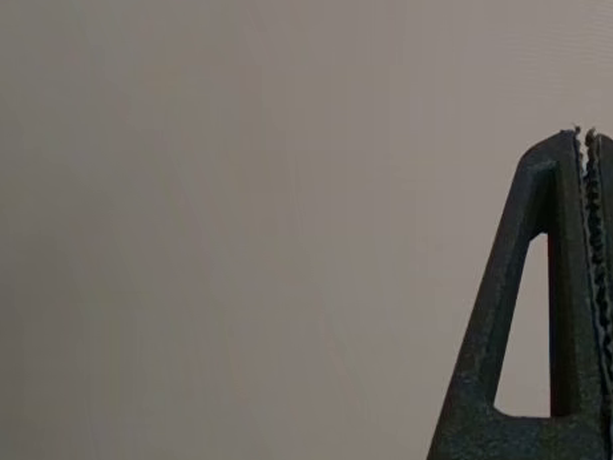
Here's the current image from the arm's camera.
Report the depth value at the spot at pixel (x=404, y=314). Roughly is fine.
26 inches

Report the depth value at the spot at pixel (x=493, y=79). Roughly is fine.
20 inches

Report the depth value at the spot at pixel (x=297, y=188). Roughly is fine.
24 inches

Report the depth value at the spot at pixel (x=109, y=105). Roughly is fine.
23 inches

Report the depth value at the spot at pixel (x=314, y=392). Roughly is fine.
30 inches

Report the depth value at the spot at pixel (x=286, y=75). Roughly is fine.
21 inches

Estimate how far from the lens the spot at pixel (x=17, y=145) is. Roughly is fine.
24 inches

